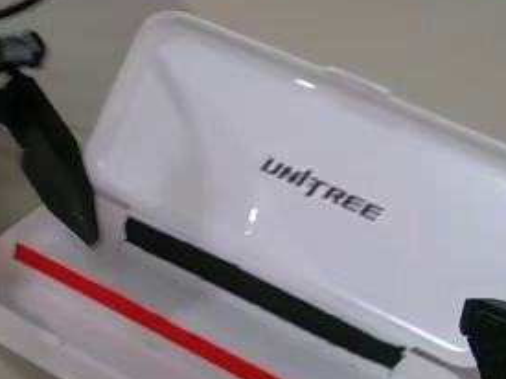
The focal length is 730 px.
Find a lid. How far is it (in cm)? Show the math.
Pixel: (361, 203)
Opposite edges: (283, 289), (377, 85)
Size in pixels = √((377 − 283)² + (289 − 85)²) = 225 px
Physical size ≈ 9.0 cm
Distance = focal length × physical size ÷ size in pixels = 730 × 9.0 ÷ 225 = 29.2 cm
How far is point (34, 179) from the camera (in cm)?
29.5
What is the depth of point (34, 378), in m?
0.26
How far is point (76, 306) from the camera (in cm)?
29.5
